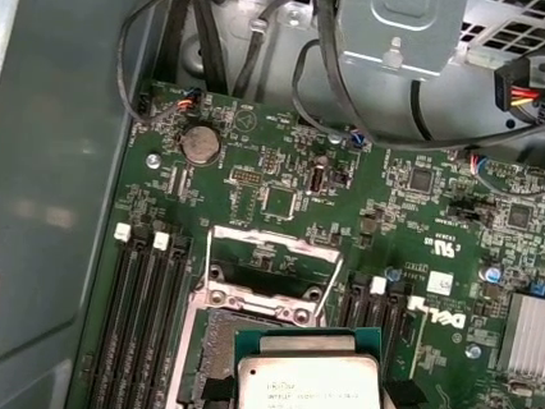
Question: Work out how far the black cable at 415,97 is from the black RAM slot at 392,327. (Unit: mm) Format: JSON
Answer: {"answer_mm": 130}

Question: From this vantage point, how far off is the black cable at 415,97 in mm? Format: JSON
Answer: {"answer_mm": 287}

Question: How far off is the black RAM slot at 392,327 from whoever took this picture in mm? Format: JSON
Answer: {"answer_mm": 276}

